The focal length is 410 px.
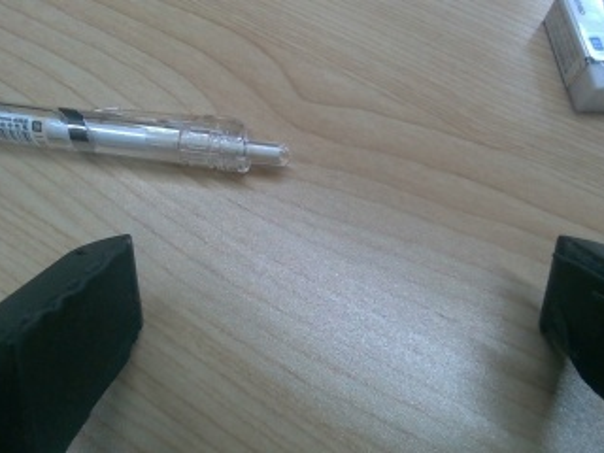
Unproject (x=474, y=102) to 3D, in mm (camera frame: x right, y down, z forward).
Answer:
(53, -38, 126)

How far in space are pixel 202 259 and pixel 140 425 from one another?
39 mm

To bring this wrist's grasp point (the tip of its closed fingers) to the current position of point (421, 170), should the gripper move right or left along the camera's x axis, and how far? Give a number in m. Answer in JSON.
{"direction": "right", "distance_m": 0.024}

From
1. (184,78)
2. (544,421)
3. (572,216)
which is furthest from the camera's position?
(184,78)

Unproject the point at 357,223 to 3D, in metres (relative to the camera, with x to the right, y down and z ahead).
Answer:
(0.015, -0.001, 0.108)

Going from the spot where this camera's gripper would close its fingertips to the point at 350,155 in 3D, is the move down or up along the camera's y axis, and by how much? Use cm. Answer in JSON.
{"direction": "up", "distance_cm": 2.7}

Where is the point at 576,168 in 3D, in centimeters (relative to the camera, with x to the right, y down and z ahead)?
(7.8, -1.6, 11.5)

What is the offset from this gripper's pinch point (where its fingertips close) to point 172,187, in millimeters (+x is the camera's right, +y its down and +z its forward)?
(-45, -17, 1)

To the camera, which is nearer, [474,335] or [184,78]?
[474,335]

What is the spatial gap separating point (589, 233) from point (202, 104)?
0.115 metres

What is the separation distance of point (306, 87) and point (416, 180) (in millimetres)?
46

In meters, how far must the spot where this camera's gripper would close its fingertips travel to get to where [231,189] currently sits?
0.033

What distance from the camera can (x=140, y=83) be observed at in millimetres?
131

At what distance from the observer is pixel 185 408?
8.9 cm

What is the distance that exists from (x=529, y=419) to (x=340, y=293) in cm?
4.8

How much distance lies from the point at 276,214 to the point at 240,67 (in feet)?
0.183

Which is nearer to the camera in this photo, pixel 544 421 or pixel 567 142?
pixel 544 421

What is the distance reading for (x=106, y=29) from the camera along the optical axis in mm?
142

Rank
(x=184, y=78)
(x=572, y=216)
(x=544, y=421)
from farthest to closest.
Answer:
(x=184, y=78)
(x=572, y=216)
(x=544, y=421)

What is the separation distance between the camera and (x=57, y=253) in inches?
4.13

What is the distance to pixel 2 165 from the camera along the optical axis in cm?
11.7

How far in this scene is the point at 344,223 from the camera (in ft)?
0.353

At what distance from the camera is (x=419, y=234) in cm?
10.6

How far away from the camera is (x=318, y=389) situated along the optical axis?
0.090m

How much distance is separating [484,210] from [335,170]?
41 millimetres

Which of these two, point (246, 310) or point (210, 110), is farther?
point (210, 110)

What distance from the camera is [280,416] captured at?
88 mm
